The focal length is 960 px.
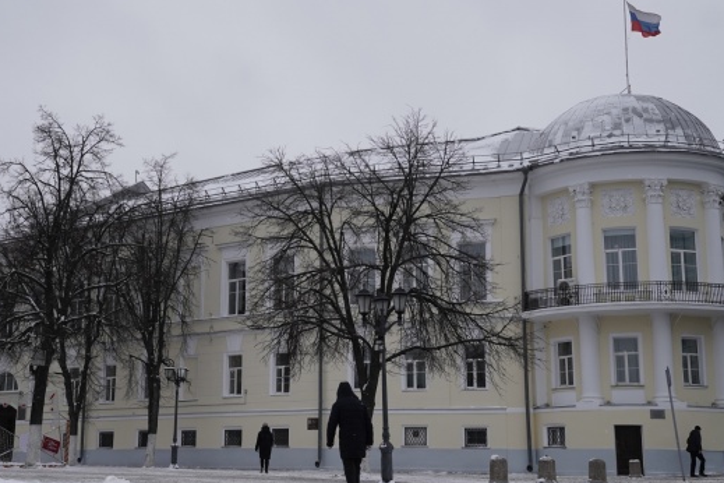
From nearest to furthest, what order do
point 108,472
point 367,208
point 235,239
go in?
1. point 108,472
2. point 367,208
3. point 235,239

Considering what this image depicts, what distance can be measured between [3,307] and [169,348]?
993cm

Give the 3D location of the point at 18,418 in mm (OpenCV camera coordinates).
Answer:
(-17702, 9106, 49892)

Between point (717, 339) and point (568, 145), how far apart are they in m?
9.26

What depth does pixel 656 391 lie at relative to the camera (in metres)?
34.3

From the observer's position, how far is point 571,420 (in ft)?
115

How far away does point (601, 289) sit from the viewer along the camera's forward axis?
3520cm

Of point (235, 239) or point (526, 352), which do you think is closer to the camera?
point (526, 352)

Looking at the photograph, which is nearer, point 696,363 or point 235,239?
point 696,363

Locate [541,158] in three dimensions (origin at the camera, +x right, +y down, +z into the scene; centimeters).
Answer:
(709, -327, 3791)

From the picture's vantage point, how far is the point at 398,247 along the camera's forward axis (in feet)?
98.6

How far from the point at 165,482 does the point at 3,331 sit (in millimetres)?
16525

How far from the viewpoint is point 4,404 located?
51.3 m

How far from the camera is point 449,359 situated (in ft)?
108

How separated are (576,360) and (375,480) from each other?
12.3 meters

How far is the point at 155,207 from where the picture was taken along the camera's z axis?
41.0 meters

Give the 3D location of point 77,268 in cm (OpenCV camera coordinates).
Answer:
(-1117, 107, 3801)

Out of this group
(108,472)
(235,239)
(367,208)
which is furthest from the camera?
(235,239)

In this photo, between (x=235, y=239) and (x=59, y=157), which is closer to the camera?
(x=59, y=157)

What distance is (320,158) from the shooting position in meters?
34.0

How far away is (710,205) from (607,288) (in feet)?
17.6

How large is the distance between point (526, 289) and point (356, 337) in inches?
413

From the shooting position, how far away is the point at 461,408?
37186mm
